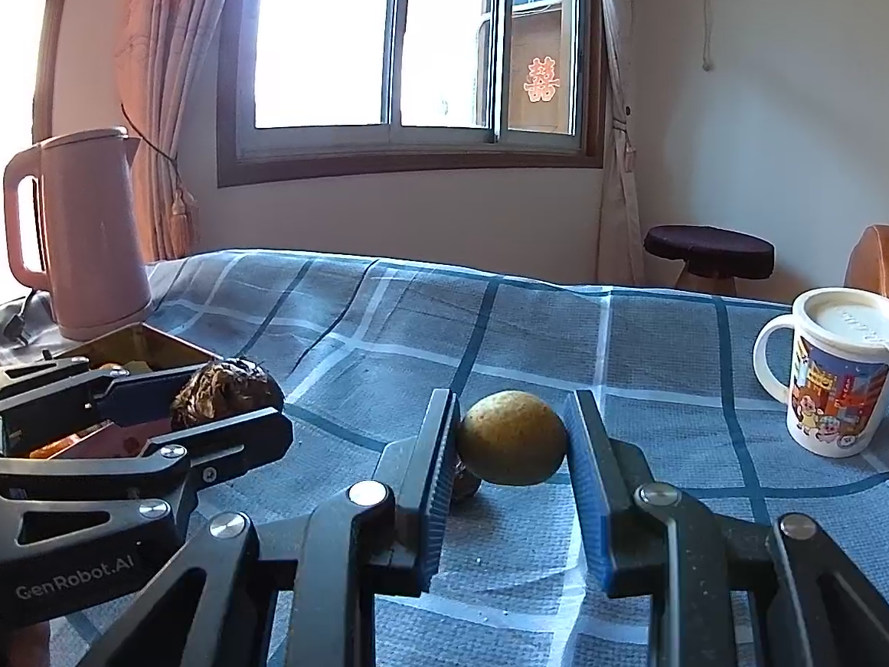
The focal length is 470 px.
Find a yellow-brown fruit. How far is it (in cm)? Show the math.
Position in the image: (512, 438)
Endpoints: (511, 390), (511, 485)
Size in the image = 485 - 390 = 95 px
Real size ~ 2.3 cm
Depth = focal length * real size / size in the image = 470 * 2.3 / 95 = 11.4 cm
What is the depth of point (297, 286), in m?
0.450
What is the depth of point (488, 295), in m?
0.422
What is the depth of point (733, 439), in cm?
28.8
